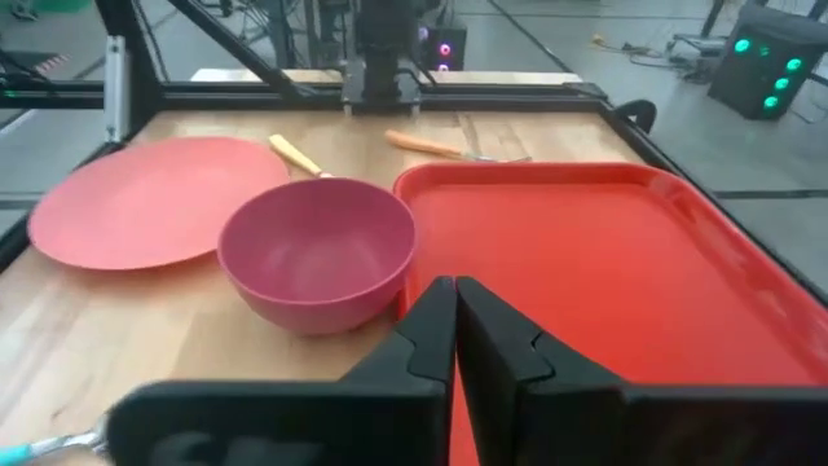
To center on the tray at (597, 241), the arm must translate right.
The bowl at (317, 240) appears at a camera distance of 39 cm.
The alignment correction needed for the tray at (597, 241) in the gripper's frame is 18 cm right and 11 cm down.
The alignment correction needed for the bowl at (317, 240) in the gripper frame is 10 cm left and 9 cm down.
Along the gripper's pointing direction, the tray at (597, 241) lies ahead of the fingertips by 31 cm.
